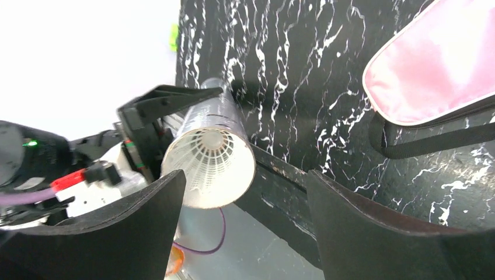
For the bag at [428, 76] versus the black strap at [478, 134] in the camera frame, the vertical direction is up.
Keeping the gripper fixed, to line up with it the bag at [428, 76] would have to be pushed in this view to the left.
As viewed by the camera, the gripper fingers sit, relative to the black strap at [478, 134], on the left.
